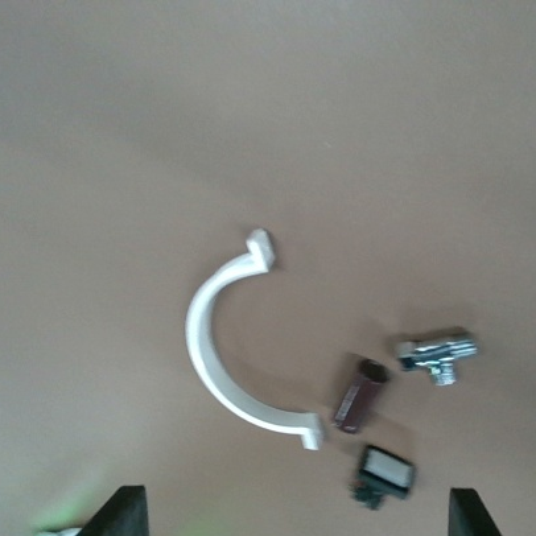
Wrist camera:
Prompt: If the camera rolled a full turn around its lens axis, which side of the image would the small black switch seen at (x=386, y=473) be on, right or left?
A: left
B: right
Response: B: right

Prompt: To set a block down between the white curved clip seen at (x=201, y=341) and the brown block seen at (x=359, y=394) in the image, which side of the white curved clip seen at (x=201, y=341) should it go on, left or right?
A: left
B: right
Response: B: right

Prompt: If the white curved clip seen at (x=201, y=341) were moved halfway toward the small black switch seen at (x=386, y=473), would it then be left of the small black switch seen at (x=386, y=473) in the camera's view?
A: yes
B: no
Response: A: yes

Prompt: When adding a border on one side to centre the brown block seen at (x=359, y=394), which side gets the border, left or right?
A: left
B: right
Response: B: right

